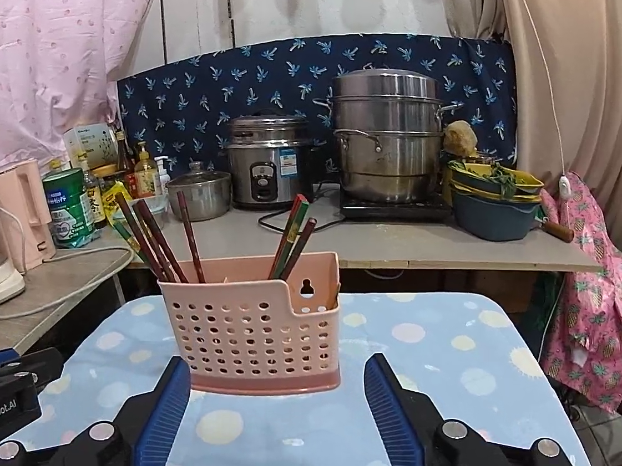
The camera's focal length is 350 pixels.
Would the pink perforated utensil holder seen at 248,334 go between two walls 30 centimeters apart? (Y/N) Y.
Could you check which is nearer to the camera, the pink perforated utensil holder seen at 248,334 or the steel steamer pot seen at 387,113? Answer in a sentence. Looking at the pink perforated utensil holder seen at 248,334 and the steel steamer pot seen at 387,113, the camera sits closer to the pink perforated utensil holder.
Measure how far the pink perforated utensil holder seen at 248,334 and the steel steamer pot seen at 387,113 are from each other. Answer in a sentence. distance from the pink perforated utensil holder seen at 248,334 to the steel steamer pot seen at 387,113 is roughly 23.6 inches
